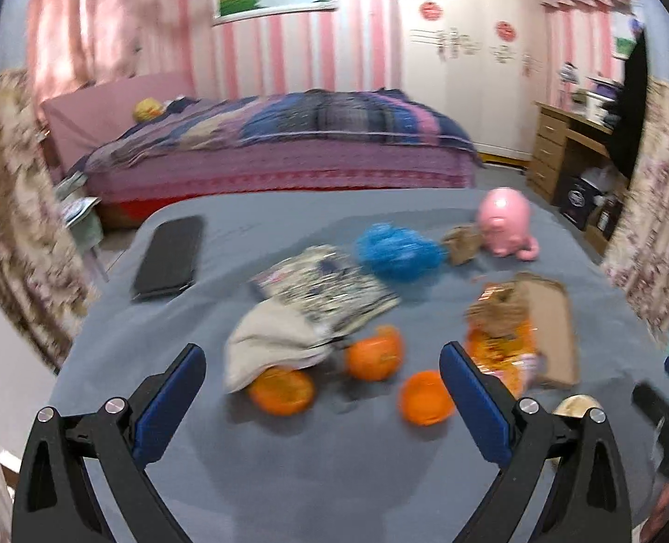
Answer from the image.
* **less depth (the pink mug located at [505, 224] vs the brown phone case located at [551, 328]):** brown phone case
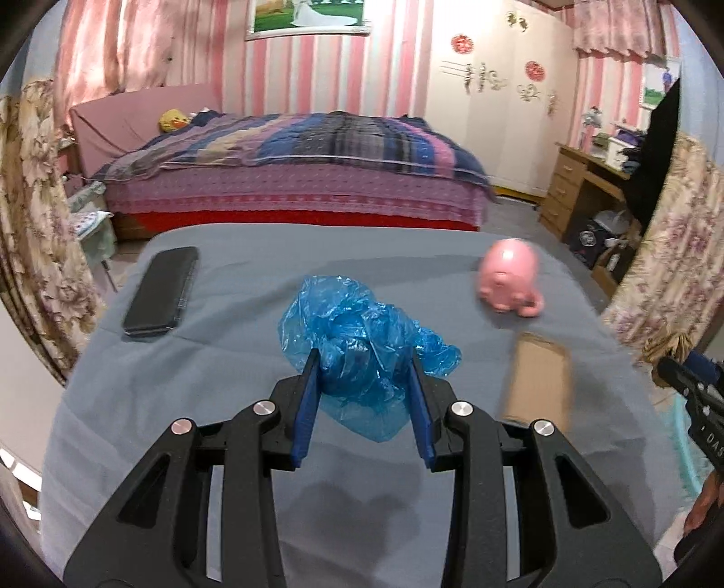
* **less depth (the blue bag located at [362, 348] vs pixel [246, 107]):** blue bag located at [362, 348]
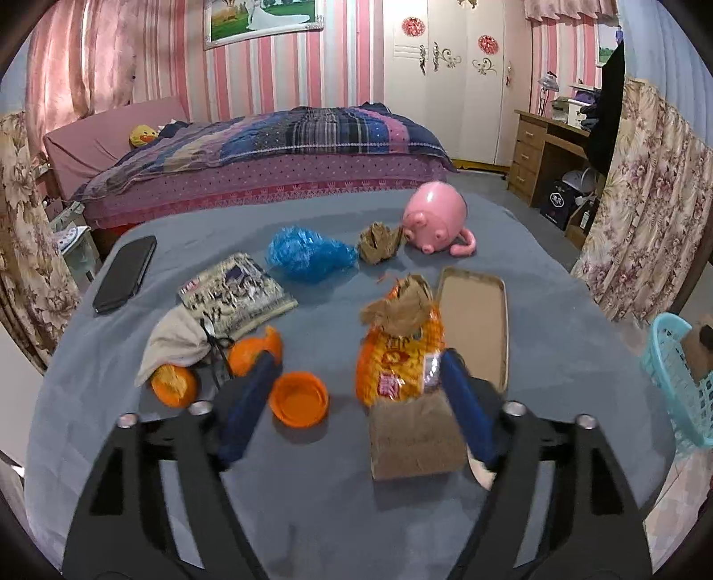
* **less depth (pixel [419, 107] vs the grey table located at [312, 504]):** grey table located at [312, 504]
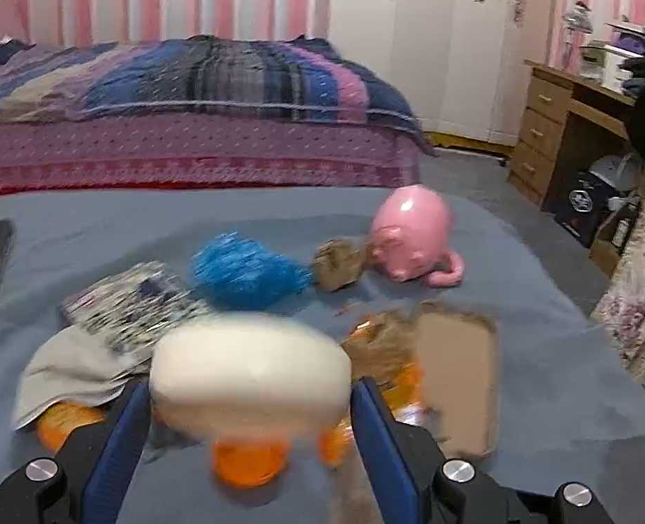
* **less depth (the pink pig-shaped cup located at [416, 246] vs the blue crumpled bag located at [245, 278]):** blue crumpled bag
